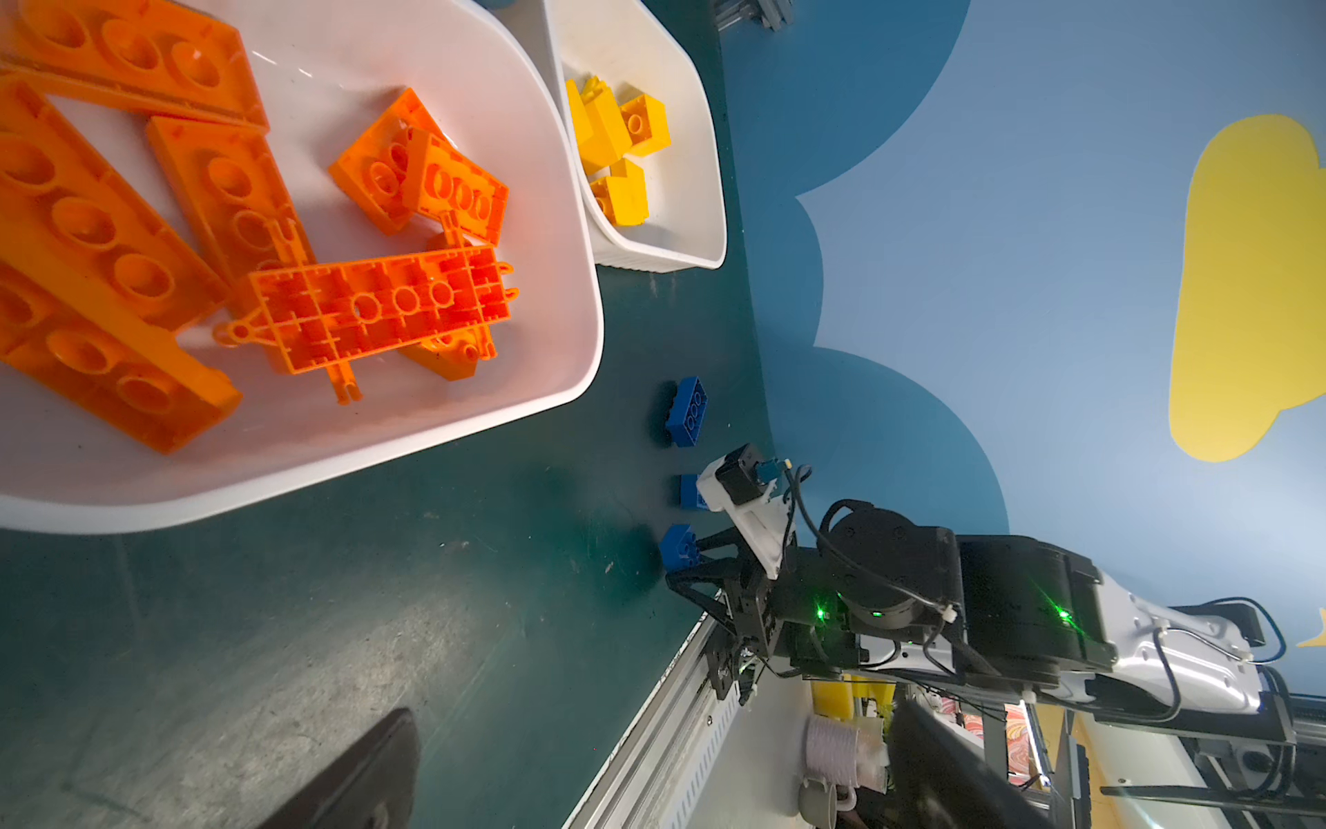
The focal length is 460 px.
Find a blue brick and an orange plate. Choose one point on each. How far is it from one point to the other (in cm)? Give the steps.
Blue brick: at (684, 424), depth ≈ 45.7 cm
Orange plate: at (140, 56), depth ≈ 15.1 cm
Difference in the image plane ≈ 21.7 cm
Depth difference = 45.7 - 15.1 = 30.6 cm
Distance = √(difference in the image plane² + depth difference²) = √(21.7² + 30.6²) = 37.5 cm
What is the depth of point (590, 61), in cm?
35.3
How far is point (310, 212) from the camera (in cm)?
19.6
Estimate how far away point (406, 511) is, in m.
0.23
